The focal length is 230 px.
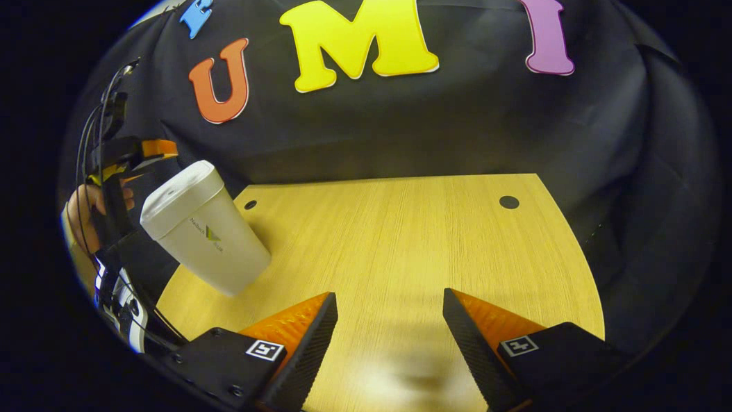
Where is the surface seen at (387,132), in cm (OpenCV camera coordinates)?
(5.5, -22.9, 58.0)

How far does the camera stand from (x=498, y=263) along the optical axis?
401 millimetres

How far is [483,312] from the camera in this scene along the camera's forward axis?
0.103 m

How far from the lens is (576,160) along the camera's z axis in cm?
45.2

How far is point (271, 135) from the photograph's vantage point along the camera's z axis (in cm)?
66.1

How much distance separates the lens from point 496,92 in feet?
1.333

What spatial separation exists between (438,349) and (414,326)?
0.068 meters

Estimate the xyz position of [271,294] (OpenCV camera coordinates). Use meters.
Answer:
(-0.226, 0.234, 0.453)

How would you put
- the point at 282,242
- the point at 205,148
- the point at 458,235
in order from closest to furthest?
the point at 458,235, the point at 282,242, the point at 205,148

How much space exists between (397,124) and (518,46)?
1.334 feet

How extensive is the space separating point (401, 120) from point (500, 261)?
46.1cm

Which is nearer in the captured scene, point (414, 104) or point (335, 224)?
point (414, 104)

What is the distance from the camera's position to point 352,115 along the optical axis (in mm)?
557

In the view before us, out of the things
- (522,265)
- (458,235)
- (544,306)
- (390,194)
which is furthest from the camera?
(390,194)

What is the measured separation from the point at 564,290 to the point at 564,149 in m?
0.467

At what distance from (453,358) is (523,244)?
325 millimetres

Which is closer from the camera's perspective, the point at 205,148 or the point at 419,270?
the point at 419,270

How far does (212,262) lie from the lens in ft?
1.278

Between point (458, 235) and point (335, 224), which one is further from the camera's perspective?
point (335, 224)

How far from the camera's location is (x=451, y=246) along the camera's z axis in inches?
18.49

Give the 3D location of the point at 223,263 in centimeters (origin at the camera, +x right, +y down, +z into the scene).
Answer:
(-32.2, 14.9, 41.4)

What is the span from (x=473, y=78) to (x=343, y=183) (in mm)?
558

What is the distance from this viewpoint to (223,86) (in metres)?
0.552
